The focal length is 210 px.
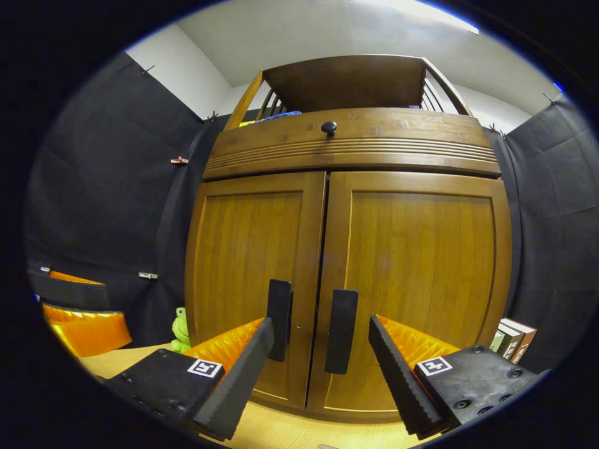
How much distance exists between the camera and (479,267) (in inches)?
6.97

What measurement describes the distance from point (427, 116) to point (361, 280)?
33.8 centimetres

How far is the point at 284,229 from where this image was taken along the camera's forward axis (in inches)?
11.86

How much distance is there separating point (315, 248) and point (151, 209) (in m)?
1.006

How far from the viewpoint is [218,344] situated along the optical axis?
0.096 m

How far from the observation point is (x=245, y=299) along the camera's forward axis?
30.1 centimetres

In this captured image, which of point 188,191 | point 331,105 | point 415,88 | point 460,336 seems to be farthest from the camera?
point 188,191

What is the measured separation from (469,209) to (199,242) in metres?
0.462

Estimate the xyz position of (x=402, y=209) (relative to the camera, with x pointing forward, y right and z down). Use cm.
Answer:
(23.9, 13.6, -2.4)

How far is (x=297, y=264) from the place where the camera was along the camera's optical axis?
0.921ft

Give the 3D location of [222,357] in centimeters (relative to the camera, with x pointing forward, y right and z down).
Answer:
(8.3, -4.6, 8.4)

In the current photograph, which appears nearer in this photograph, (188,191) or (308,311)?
(308,311)

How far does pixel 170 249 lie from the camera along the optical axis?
2.982 feet

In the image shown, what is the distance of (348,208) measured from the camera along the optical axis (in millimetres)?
268

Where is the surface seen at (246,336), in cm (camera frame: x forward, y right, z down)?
(11.5, -3.9, 8.7)

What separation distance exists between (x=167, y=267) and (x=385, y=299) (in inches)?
41.46

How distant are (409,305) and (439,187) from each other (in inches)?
7.32

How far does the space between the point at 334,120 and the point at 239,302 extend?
403 millimetres

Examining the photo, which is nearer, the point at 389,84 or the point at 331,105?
the point at 389,84

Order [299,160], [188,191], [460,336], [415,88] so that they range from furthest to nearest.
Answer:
1. [188,191]
2. [415,88]
3. [299,160]
4. [460,336]

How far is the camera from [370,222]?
254 mm

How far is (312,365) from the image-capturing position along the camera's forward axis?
237 mm

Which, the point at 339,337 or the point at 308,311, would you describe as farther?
the point at 308,311
